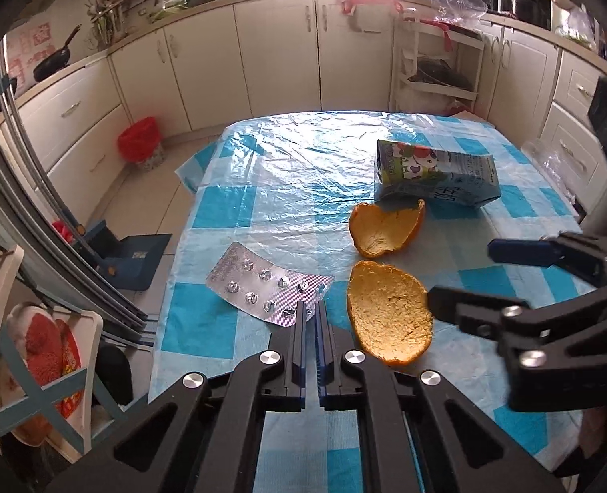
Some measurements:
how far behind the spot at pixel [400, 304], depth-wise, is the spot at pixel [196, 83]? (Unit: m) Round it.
0.84

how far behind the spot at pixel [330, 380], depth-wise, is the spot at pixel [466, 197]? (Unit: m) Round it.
0.12

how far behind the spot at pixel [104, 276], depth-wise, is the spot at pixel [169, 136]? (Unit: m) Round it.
0.63

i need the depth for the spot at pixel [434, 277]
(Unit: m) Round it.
0.17

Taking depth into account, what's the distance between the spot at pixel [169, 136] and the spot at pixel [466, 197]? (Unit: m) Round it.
1.51

